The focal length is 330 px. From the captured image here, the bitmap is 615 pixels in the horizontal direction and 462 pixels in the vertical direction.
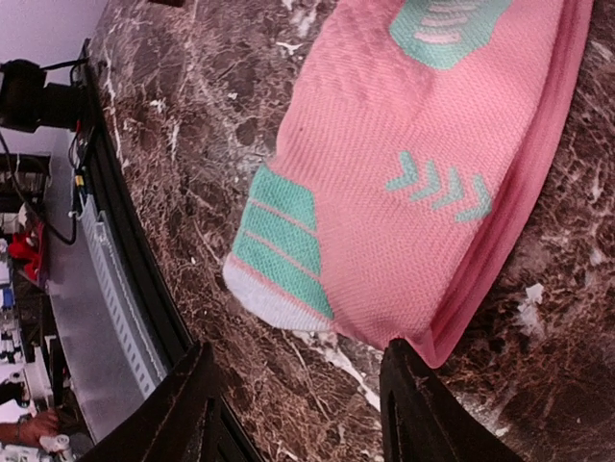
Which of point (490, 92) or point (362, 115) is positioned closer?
point (490, 92)

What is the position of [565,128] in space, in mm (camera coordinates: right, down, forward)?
(88, -34, 80)

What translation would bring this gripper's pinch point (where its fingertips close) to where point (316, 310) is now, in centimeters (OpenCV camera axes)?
(0.6, -0.1, 4.0)

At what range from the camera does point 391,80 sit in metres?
0.097

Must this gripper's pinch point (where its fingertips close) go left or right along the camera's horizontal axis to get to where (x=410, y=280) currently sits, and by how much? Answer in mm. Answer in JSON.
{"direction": "right", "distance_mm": 32}

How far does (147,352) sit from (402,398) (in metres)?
0.248

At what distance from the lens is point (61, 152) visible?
1.586 feet

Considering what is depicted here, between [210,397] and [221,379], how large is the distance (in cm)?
13.4

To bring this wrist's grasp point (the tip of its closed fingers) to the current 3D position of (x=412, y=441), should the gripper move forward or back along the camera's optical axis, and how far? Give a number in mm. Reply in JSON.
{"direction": "back", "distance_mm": 19}

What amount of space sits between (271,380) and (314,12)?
0.192 metres

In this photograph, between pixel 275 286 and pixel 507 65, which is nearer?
pixel 507 65

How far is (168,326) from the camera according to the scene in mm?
230

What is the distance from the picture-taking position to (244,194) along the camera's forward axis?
17.2 centimetres

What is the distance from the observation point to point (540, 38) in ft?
0.222

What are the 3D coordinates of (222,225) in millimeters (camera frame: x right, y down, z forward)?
(-43, -4, 184)

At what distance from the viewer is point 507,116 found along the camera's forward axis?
75mm

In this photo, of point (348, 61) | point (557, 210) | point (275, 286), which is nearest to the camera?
point (557, 210)

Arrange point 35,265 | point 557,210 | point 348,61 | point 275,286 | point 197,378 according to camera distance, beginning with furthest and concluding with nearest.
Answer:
point 35,265, point 275,286, point 348,61, point 557,210, point 197,378

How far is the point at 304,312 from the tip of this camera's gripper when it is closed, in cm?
4.3

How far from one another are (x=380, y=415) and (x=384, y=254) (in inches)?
3.04

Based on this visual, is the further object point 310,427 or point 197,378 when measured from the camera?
point 310,427

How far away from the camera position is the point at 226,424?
0.619ft

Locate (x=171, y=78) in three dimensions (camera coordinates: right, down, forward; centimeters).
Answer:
(-9.9, -12.0, 22.6)

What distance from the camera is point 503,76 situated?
0.245 feet

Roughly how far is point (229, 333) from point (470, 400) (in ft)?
0.438

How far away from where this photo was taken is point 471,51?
80mm

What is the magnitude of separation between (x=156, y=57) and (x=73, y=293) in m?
0.365
